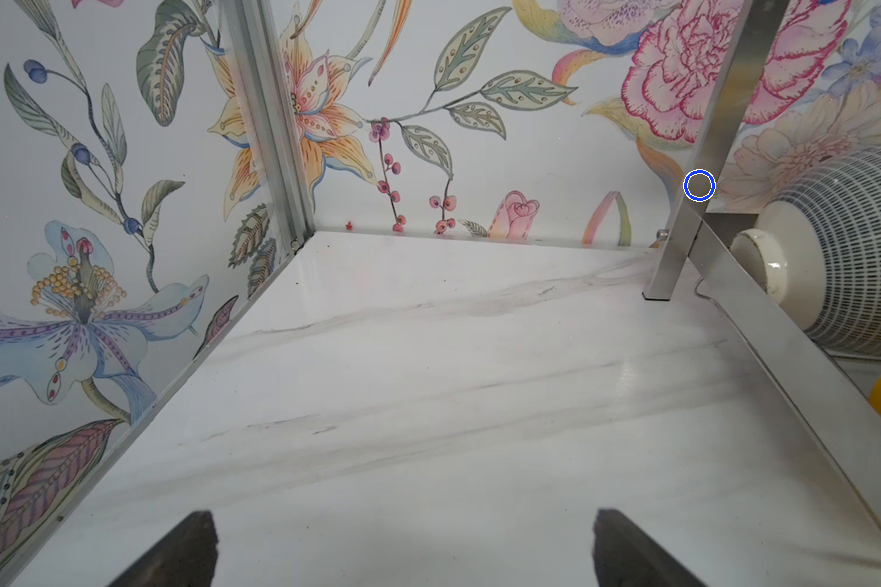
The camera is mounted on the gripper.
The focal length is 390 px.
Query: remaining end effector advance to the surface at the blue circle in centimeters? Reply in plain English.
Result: Close to 22.5 cm.
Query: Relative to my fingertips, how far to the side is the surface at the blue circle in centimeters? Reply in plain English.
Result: Approximately 21.4 cm right.
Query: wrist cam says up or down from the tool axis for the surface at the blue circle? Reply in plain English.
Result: Go up to aim at the surface at the blue circle.
